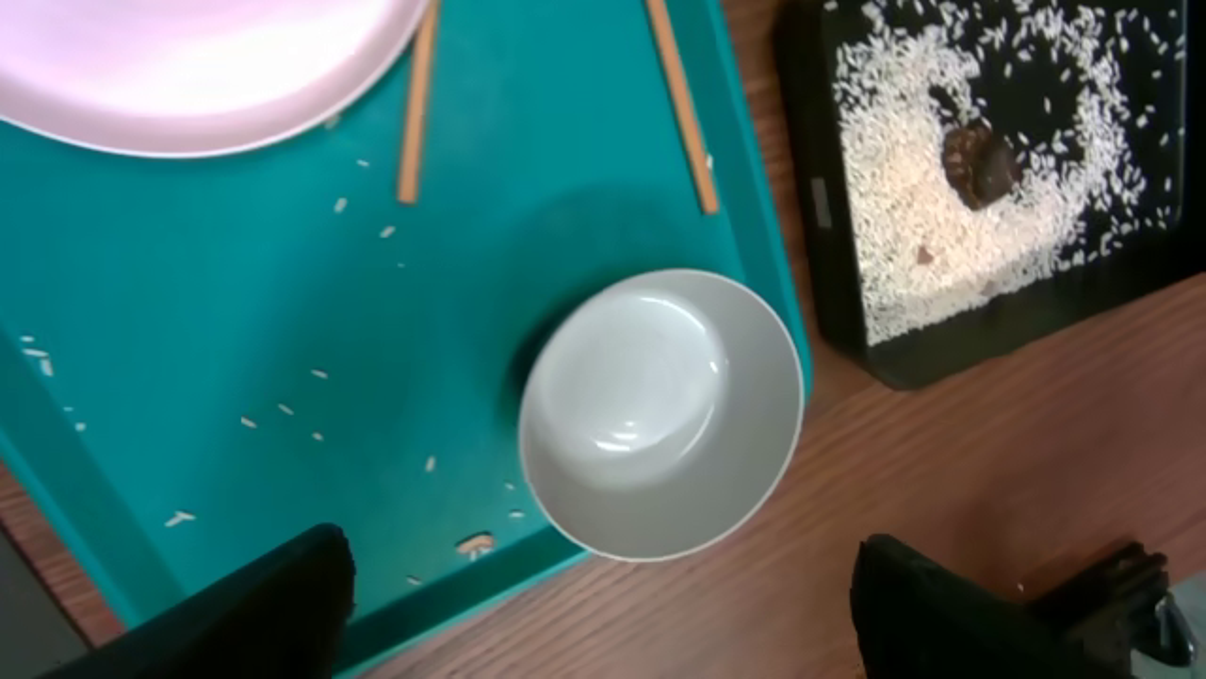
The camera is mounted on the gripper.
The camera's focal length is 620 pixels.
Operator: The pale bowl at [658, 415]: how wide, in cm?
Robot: roughly 12.0 centimeters
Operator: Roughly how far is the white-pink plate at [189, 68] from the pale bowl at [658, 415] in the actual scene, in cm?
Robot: roughly 22.6 centimeters
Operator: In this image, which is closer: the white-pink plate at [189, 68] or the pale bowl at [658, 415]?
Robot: the white-pink plate
